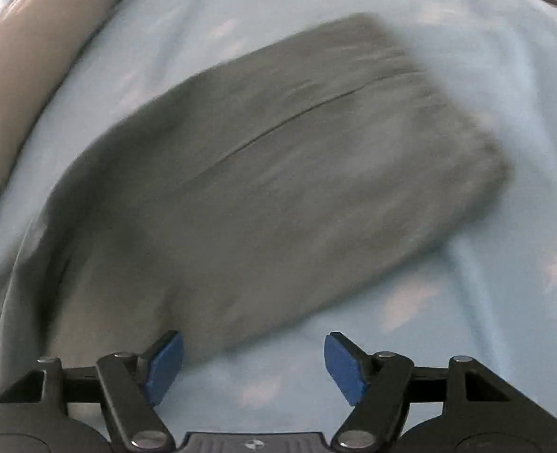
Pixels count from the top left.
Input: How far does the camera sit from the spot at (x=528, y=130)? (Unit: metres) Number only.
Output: 0.196
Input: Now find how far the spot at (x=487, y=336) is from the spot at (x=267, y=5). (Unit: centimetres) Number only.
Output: 38.3
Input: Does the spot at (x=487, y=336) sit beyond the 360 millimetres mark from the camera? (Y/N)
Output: N.
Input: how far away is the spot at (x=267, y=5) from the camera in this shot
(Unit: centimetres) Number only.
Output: 34.5
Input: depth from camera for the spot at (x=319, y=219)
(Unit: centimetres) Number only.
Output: 22.4
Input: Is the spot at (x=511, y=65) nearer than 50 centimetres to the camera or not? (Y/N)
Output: Y.
